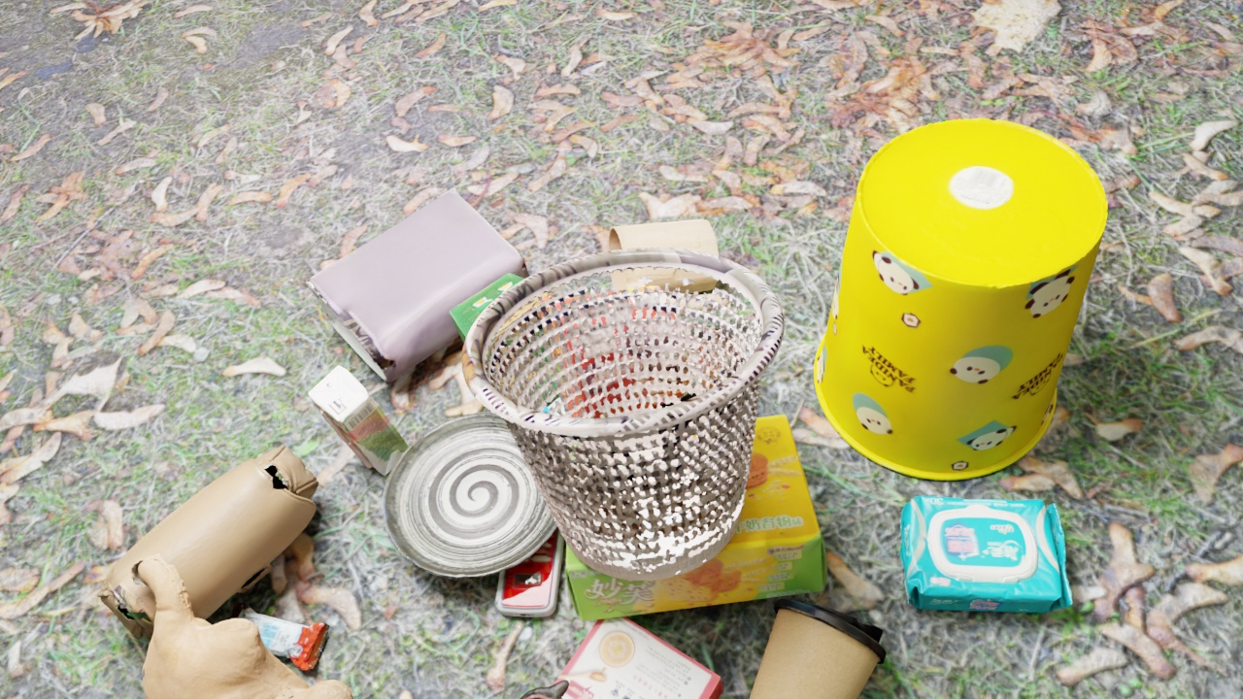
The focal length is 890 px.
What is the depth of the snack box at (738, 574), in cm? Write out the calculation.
Endpoints: (564, 559), (819, 524)
Real size ≈ 22.4 cm
Size in the image = √((819 - 564)² + (559 - 524)²) = 257 px
Distance = focal length · real size / size in the image = 890 · 22.4 / 257 = 77.6 cm
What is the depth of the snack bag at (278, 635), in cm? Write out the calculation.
Endpoints: (239, 615), (327, 633)
Real size ≈ 8.2 cm
Size in the image = √((327 - 239)² + (633 - 615)²) = 90 px
Distance = focal length · real size / size in the image = 890 · 8.2 / 90 = 81.1 cm
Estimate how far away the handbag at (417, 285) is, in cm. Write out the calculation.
Endpoints: (340, 336), (500, 234)
Real size ≈ 21.0 cm
Size in the image = √((500 - 340)² + (336 - 234)²) = 190 px
Distance = focal length · real size / size in the image = 890 · 21.0 / 190 = 98.4 cm
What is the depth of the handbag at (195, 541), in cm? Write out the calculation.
Endpoints: (120, 622), (309, 471)
Real size ≈ 22.1 cm
Size in the image = √((309 - 120)² + (622 - 471)²) = 242 px
Distance = focal length · real size / size in the image = 890 · 22.1 / 242 = 81.3 cm
